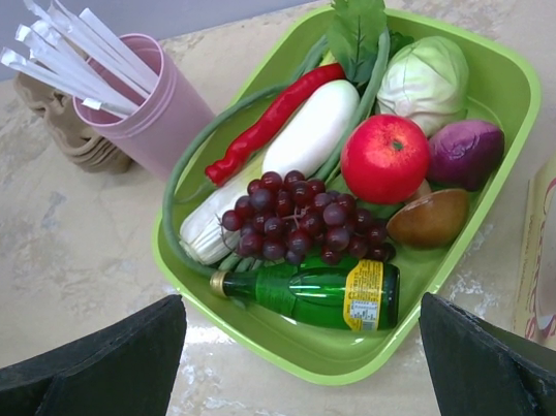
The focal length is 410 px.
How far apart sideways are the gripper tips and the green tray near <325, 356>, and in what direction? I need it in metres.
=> Maybe 0.021 m right.
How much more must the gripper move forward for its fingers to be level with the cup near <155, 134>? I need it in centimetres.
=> Roughly 26.2 cm.
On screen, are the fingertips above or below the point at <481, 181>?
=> In the camera image, the fingertips are below the point at <481, 181>.
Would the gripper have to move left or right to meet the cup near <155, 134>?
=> The cup near <155, 134>? left.
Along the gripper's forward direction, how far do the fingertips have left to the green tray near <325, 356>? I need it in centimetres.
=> Something like 9.5 cm.
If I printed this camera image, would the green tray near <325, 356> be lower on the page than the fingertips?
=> Yes.
